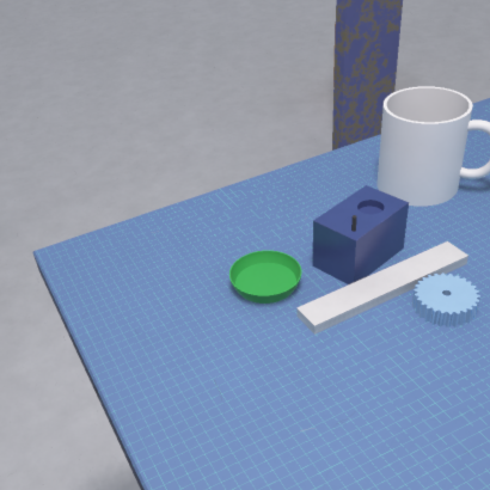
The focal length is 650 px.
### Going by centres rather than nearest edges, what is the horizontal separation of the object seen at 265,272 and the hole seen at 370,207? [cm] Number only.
10.6

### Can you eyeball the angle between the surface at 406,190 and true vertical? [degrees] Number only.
0

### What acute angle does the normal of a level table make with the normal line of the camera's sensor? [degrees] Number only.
54

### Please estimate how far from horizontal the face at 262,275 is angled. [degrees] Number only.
0

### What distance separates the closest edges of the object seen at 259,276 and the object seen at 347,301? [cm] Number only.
2.0

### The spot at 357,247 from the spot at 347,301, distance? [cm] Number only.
4.8

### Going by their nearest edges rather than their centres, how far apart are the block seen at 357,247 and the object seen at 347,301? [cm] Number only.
0.4

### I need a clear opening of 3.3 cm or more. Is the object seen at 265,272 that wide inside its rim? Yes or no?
yes

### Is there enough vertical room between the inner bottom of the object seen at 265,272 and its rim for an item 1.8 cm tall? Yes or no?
no

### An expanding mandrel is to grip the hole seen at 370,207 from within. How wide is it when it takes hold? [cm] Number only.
2.4

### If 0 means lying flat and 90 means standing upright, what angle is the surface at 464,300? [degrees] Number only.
0

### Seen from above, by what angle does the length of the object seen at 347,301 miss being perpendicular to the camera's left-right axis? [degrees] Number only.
63

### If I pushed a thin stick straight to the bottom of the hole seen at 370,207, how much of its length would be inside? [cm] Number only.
0.7

